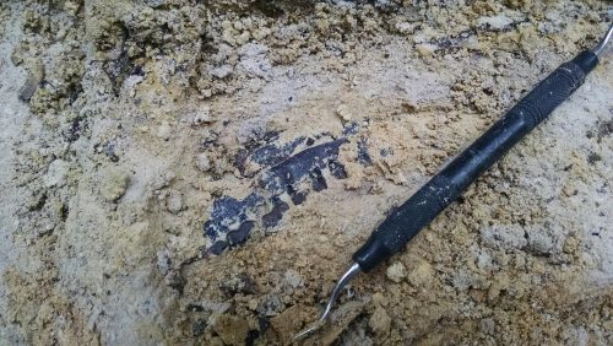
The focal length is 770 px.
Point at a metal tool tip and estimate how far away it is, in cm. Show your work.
Position in the image: (330, 302)
Opposite edges: (296, 340), (357, 264)
Size in the image = √((357 − 296)² + (340 − 264)²) = 97 px
Physical size ≈ 3.1 cm
Distance from the camera = focal length × physical size ÷ size in the image = 770 × 3.1 ÷ 97 = 24.6 cm
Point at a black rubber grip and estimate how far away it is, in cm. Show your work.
Position in the image: (473, 162)
Opposite edges: (358, 263), (593, 54)
Size in the image = √((593 − 358)² + (263 − 54)²) = 314 px
Physical size ≈ 10.7 cm
Distance from the camera = focal length × physical size ÷ size in the image = 770 × 10.7 ÷ 314 = 26.2 cm
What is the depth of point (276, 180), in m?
0.269
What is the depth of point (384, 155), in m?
0.273
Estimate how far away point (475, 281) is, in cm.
25.3
